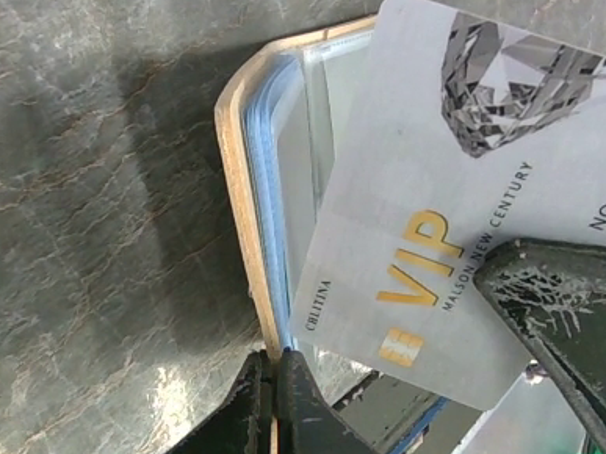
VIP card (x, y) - (479,207)
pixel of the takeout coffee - not in frame
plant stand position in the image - plant stand not visible
